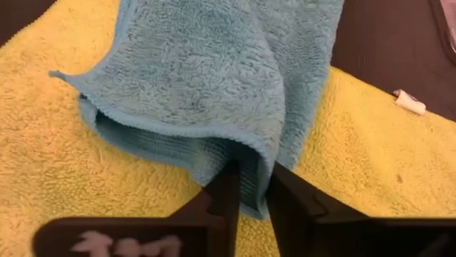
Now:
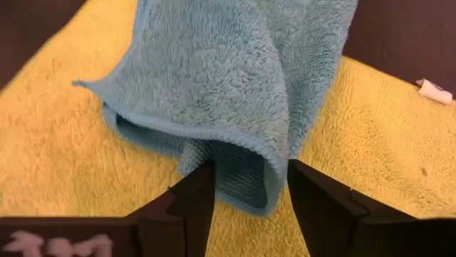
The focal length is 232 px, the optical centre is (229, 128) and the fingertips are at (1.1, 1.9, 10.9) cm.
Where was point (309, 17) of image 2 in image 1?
[299, 20]
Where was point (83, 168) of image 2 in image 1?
[51, 171]
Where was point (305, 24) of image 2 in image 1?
[295, 27]
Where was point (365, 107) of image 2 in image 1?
[346, 114]
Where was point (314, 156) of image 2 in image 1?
[296, 162]
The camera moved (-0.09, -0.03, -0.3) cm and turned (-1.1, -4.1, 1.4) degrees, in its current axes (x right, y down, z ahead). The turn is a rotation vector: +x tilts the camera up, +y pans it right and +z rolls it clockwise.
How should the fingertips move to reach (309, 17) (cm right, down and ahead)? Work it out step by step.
In image 1: (299, 20)
Lens distortion: small
Without the rotation = (299, 20) rotated by (1.1, 4.1, -1.4) degrees = (315, 10)
Parallax in y = 10 − 17 = -7 px, too small to triangulate
Estimated depth ≈ 14.6 cm
Right of the camera = (x − centre x) × depth ÷ focal length = (309 − 229) × 14.6 ÷ 232 = 5.0 cm
Down from the camera = (y − centre y) × depth ÷ focal length = (17 − 128) × 14.6 ÷ 232 = -7.0 cm
Offset = (right, down, depth) − fingertips = (5.0, -7.0, 14.6) − (1.1, 1.9, 10.9) = (3.9, -8.9, 3.7) cm
Is that point where the fingertips would close? no
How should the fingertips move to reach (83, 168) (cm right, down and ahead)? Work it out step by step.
In image 1: (51, 171)
Lens distortion: small
Without the rotation = (51, 171) rotated by (1.1, 4.1, -1.4) degrees = (78, 168)
Parallax in x = 78 − 83 = -5 px, too small to triangulate
Estimated depth ≈ 12.3 cm
Right of the camera ≈ -7.9 cm
Down from the camera ≈ 2.1 cm
Offset = (right, down, depth) − fingertips = (-7.9, 2.1, 12.3) − (1.1, 1.9, 10.9) = (-9.0, 0.2, 1.4) cm
Is that point where the fingertips would close? no
